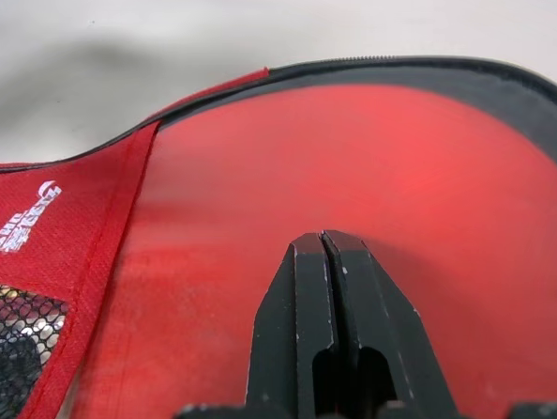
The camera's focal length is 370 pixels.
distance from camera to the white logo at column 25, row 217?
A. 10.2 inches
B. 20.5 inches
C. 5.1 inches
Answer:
C. 5.1 inches
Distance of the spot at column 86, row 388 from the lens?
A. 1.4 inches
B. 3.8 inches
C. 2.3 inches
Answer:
B. 3.8 inches
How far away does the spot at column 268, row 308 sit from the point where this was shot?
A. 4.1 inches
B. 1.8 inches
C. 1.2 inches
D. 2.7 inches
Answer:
D. 2.7 inches
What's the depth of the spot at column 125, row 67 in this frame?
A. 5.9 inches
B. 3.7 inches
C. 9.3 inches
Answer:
C. 9.3 inches
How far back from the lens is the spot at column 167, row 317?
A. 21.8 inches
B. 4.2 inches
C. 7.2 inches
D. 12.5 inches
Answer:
B. 4.2 inches
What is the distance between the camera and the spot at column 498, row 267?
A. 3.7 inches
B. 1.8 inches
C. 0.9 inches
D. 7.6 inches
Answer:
A. 3.7 inches
